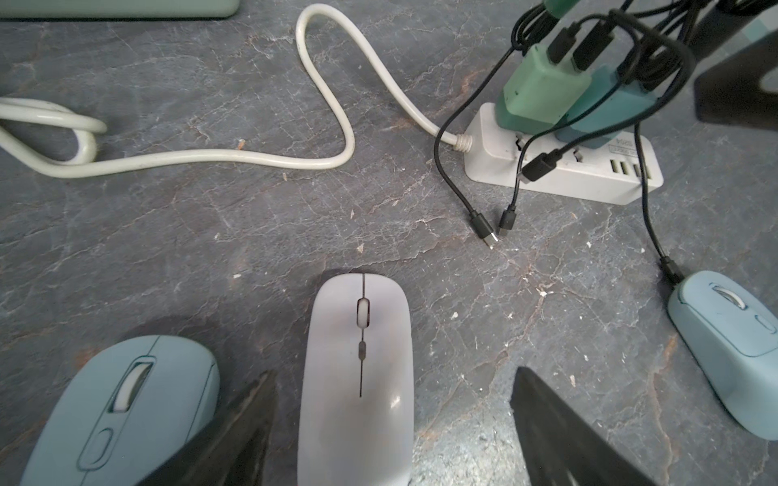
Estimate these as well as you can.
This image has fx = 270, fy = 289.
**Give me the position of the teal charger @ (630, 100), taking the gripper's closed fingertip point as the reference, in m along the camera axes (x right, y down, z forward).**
(0.151, -0.131, 0.076)

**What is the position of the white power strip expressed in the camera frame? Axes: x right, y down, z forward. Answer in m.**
(0.154, -0.043, 0.206)

